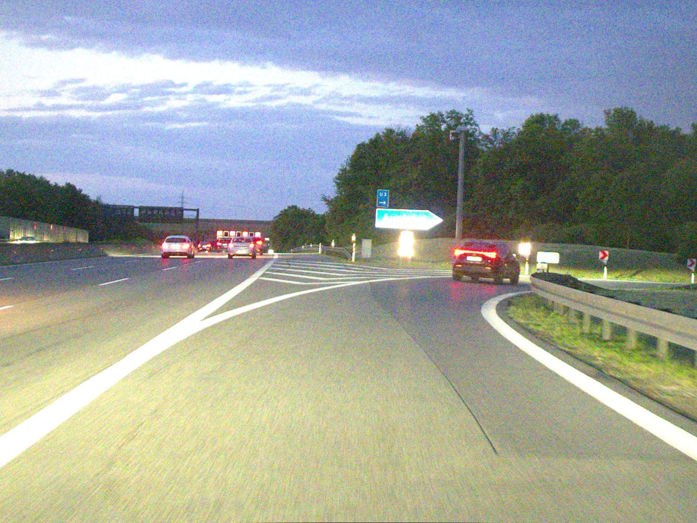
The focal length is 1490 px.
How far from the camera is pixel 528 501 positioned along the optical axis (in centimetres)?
844

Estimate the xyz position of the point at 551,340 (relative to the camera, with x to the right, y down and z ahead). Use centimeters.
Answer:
(295, 114, 2171)

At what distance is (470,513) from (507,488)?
902 millimetres

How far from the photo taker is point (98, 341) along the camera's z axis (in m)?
19.9

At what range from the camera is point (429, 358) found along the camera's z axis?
18.0 meters

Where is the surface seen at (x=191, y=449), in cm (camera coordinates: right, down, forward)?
(-107, 127, 1015)

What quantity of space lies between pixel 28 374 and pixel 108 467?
5.98 metres

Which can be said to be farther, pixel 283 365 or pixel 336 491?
pixel 283 365

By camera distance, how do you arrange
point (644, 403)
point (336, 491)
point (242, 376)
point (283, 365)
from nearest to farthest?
point (336, 491)
point (644, 403)
point (242, 376)
point (283, 365)

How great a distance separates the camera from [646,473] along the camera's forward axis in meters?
9.47

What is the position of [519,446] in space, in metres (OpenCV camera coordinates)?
(1.21, 1.30, 10.52)

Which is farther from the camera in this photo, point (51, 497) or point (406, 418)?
point (406, 418)

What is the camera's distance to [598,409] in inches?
518

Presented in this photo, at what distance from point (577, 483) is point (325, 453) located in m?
1.85

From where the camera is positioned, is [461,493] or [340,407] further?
[340,407]

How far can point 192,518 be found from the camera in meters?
7.78

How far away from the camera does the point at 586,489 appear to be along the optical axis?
29.1 ft

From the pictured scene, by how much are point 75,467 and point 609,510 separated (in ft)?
11.3

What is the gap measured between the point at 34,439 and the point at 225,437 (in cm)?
136

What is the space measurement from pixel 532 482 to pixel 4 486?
3.15 m

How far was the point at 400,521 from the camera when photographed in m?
7.75

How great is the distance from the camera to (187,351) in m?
18.2

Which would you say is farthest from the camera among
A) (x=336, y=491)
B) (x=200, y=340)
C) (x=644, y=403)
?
(x=200, y=340)
